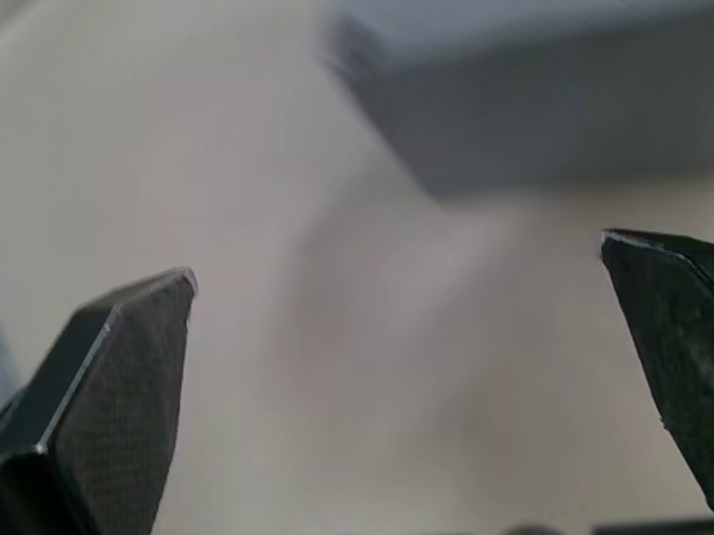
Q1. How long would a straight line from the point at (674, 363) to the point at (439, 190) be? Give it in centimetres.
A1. 7.0 centimetres

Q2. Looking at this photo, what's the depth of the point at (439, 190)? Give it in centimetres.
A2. 14.1 centimetres

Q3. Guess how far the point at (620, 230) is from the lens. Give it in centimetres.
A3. 10.1 centimetres

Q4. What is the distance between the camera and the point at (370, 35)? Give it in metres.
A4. 0.103 metres

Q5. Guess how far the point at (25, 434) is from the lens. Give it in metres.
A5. 0.062 metres

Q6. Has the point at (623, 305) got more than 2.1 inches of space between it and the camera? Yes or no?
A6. Yes

